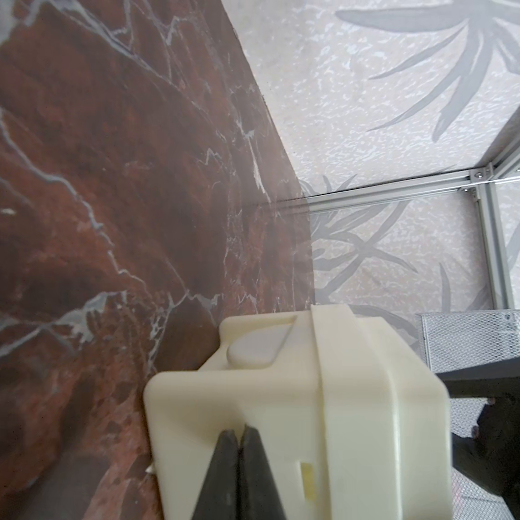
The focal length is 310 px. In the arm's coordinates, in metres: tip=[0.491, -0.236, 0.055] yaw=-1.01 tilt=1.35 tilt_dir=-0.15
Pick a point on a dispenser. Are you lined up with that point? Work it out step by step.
Dispenser: at (296, 414)
Going straight down, the gripper lands at: (238, 443)
Gap right in the image ≈ 0.002 m
Gap up in the image ≈ 0.008 m
Image right, in the arm's axes = (cos(yaw), sin(yaw)) = (cos(-1.01), sin(-1.01)) = (0.532, -0.847)
Image up, in the arm's axes = (-sin(yaw), cos(yaw)) = (0.847, 0.532)
Move = gap right × image right + gap up × image up = 0.002 × (0.532, -0.847) + 0.008 × (0.847, 0.532) = (0.008, 0.003) m
Goal = tip + move = (0.491, -0.236) + (0.008, 0.003) = (0.499, -0.233) m
Length of the move = √(0.008² + 0.003²) = 0.009 m
Lined up (within 0.02 m)? 0.009 < 0.02, so yes
